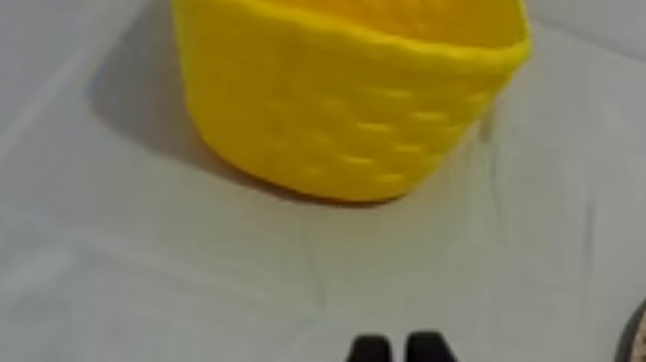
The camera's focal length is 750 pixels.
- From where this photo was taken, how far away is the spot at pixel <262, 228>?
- About 41.0 cm.
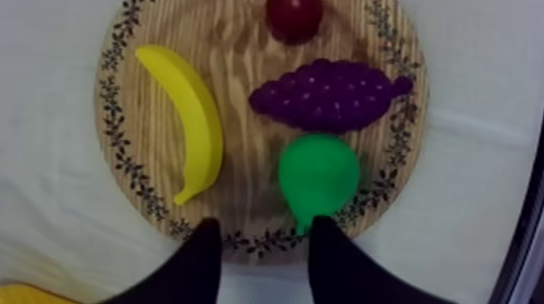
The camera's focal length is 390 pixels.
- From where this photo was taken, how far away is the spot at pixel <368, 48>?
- About 34.6 cm.
